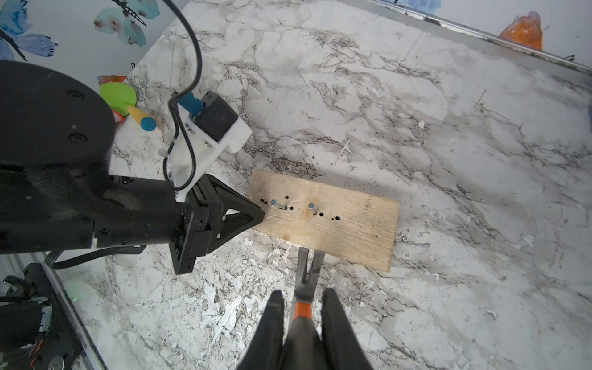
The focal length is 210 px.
I'm trying to tell which is farther from the camera, point (311, 302) or point (509, 253).
A: point (311, 302)
B: point (509, 253)
Answer:
B: point (509, 253)
closest to cam between point (458, 192) and point (215, 265)?
A: point (215, 265)
B: point (458, 192)
Answer:
B: point (458, 192)
Looking at this photo, what's the depth of point (126, 186)?
A: 0.451 m
B: 0.160 m
C: 0.269 m
D: 0.758 m
Answer:
B: 0.160 m
Which one is more distant from the lens: point (481, 231) or point (209, 49)?
A: point (209, 49)
B: point (481, 231)
Answer:
A: point (209, 49)
Estimate how far point (509, 253) lies from point (458, 192) in the physical scene.
A: 0.038 m
B: 0.363 m
C: 0.081 m
D: 0.172 m
Answer:
C: 0.081 m
Estimate the real-world distance between point (209, 49) and point (215, 265).
A: 0.287 m
B: 0.411 m
C: 0.590 m
Answer:
B: 0.411 m
need distance point (126, 186) to point (481, 231)
A: 0.267 m
B: 0.746 m
C: 0.529 m
D: 0.376 m
Answer:
D: 0.376 m
